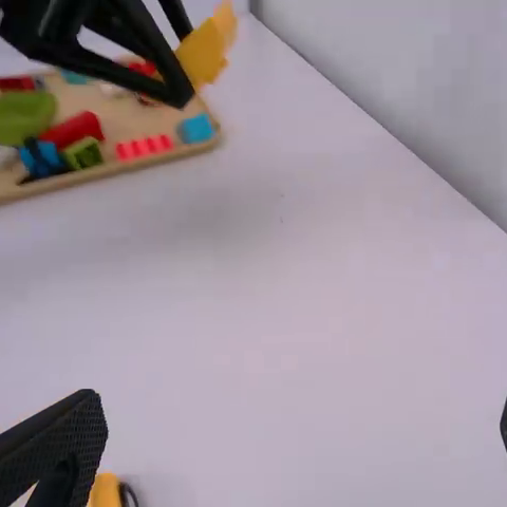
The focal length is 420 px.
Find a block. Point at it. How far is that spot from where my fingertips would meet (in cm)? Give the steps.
Where the fingertips would meet: pixel (302, 410), depth ~ 9.5 cm
Block: pixel (195, 129), depth ~ 47.5 cm
Forward = object depth - fingertip depth = 47.5 - 9.5 = 38.0 cm
Right of the fingertips ~ -11.9 cm
Down from the fingertips ~ -18.3 cm
Straight-line distance = sqrt(forward**2 + right**2 + down**2) = sqrt(38.0**2 + (-11.9)**2 + (-18.3)**2) = 43.8 cm
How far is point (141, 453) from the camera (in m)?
0.266
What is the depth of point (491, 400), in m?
0.298
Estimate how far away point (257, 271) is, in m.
0.370
